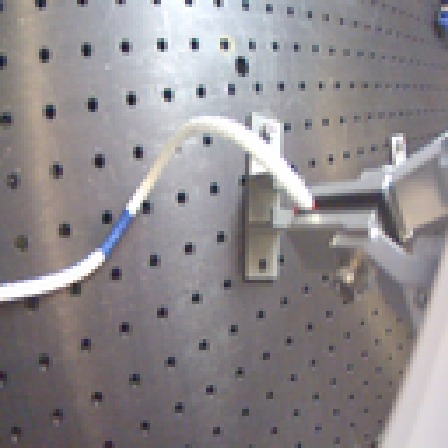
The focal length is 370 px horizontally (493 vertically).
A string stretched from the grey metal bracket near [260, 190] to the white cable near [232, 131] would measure 123 mm.
